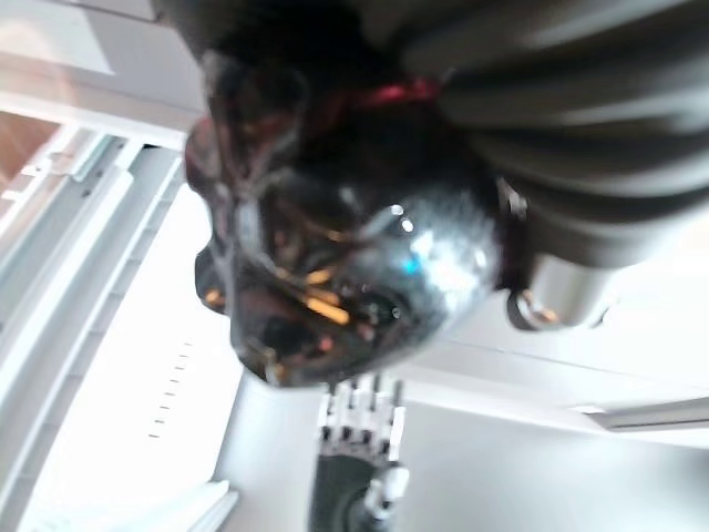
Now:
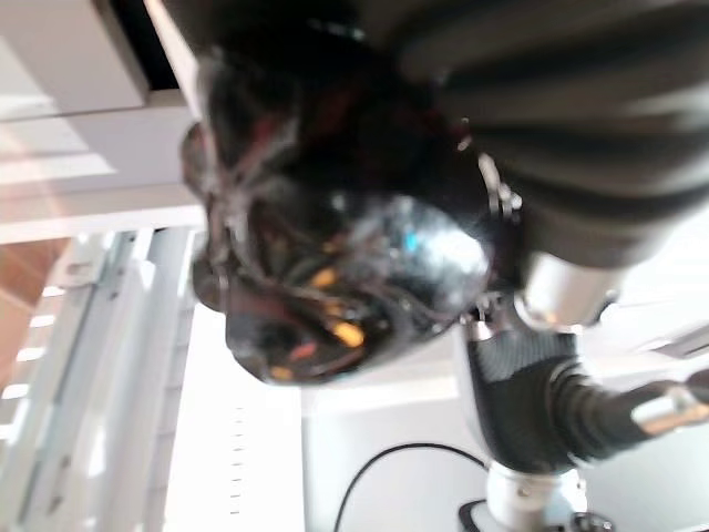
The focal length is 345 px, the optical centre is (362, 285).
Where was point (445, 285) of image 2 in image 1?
moved
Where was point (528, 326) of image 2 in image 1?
on the gripper
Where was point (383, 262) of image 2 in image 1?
moved
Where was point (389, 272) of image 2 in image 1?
moved
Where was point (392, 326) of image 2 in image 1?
moved
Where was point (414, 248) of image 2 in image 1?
moved
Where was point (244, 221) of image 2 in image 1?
moved
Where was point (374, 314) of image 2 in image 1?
moved
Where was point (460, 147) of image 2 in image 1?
on the gripper
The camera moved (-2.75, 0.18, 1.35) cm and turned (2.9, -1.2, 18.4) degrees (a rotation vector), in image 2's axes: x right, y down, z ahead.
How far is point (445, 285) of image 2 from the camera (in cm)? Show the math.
Same point in image 1: it moved, so can't triangulate
Estimated depth ≈ 7.8 cm
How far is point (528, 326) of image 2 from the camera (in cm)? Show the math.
Same point in image 1: it moves with the camera, so can't triangulate
Estimated depth ≈ 11.4 cm
